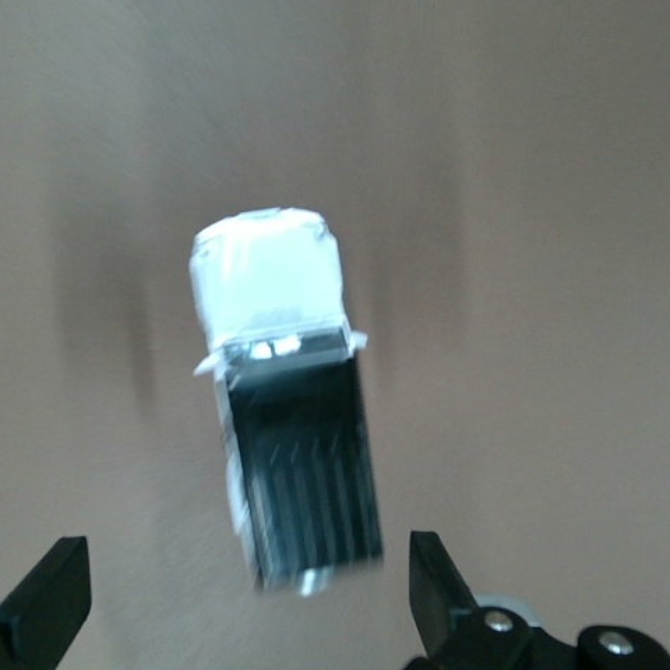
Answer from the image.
[request] I need to point straight at the jeep @ (282, 405). How much left/right, how much up/down?
[reply] The move is 0.009 metres right and 0.048 metres up.
[request] What distance is the jeep @ (282, 405) from the camera at?
[reply] Its depth is about 0.140 metres.
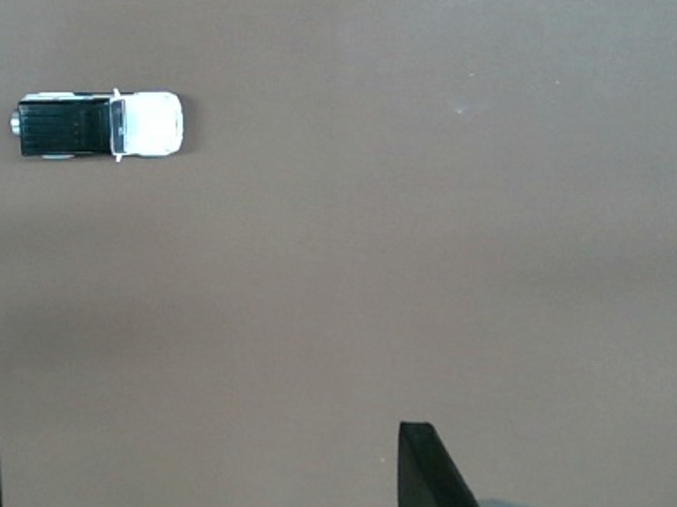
[request] I need to point straight at the toy @ (103, 124). How much left/right, how much up/down?
[reply] The move is 0.100 metres left and 0.076 metres up.
[request] What distance is the toy @ (103, 124) from the camera at?
[reply] Its depth is about 0.521 metres.
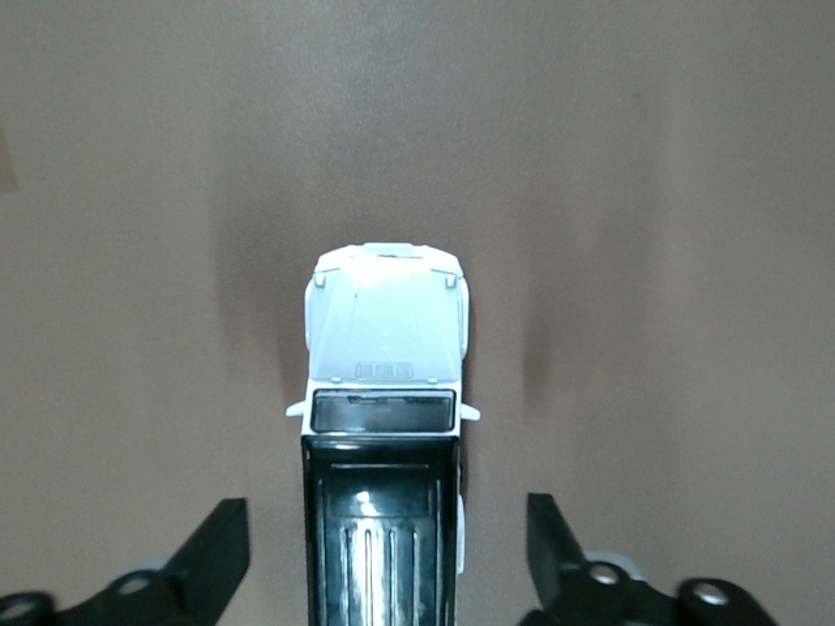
[request] What distance is the jeep from the camera at?
[reply] Its depth is about 0.138 metres.
